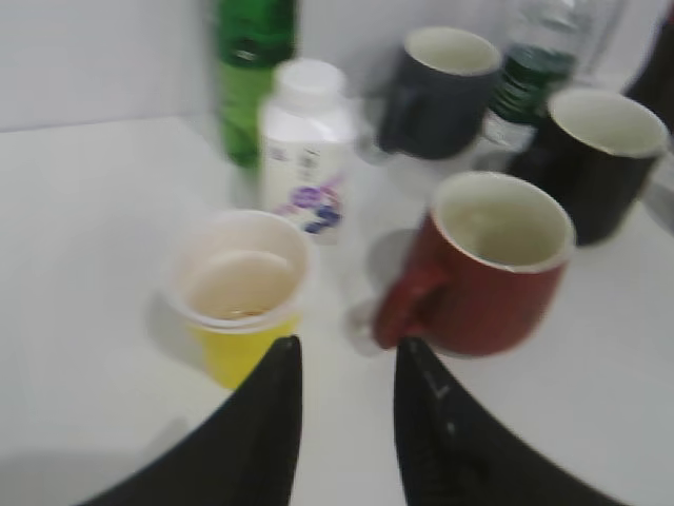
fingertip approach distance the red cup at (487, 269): 5.5 inches.
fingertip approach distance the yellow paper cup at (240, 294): 6.1 inches.
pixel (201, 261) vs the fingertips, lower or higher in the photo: Higher.
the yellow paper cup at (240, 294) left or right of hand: Left.
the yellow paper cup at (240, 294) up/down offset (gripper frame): Down by 2.2 inches.
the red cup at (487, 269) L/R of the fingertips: Right.
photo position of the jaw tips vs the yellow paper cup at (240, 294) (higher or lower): Lower.
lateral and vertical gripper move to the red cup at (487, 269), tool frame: Right by 2.8 inches and down by 1.3 inches.
